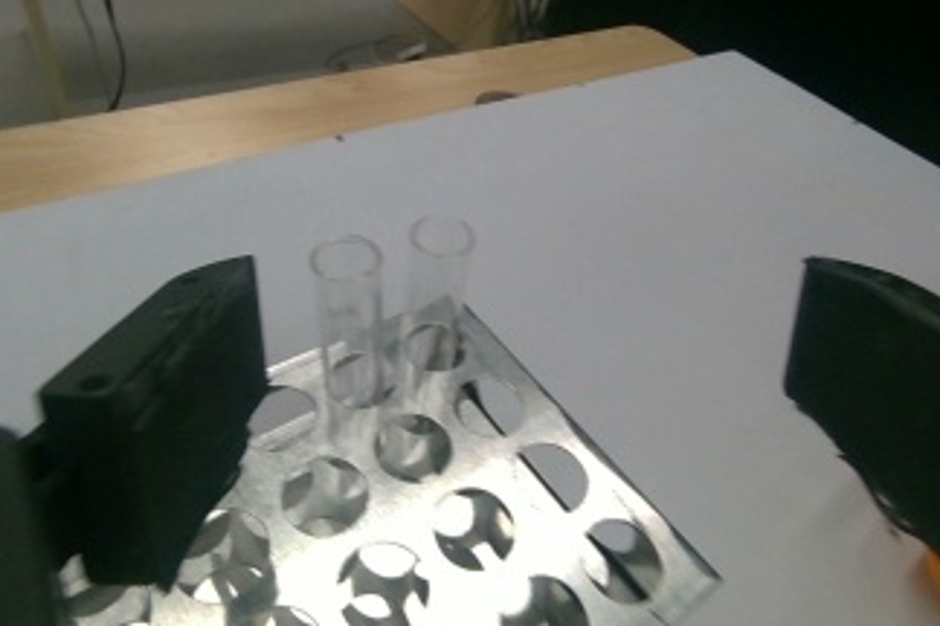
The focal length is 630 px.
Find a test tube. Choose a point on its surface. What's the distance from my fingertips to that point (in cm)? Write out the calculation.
Where the fingertips would meet: pixel (516, 289), depth ≈ 11.2 cm
Test tube: pixel (346, 259), depth ≈ 14.1 cm
Ahead = object depth - fingertip depth = 14.1 - 11.2 = 2.9 cm
Right of the fingertips ≈ -3.5 cm
Down from the fingertips ≈ -0.6 cm
Distance = √(ahead² + right² + down²) = √(2.9² + (-3.5)² + (-0.6)²) = 4.6 cm
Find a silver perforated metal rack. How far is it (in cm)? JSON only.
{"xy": [425, 508], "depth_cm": 13.9}
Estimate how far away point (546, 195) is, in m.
0.364
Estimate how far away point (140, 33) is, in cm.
182.9
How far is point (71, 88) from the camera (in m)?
1.528
